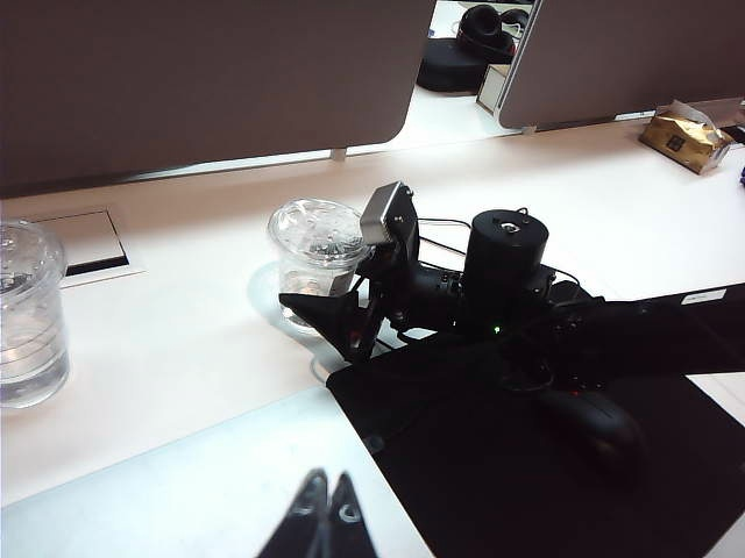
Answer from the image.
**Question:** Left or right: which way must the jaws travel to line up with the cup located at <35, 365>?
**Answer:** left

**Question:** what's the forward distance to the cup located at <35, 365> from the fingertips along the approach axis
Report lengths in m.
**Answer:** 0.241 meters

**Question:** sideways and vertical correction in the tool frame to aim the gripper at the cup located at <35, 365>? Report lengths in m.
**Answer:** left 0.245 meters and down 0.162 meters

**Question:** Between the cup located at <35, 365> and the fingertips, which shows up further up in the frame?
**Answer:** the cup located at <35, 365>

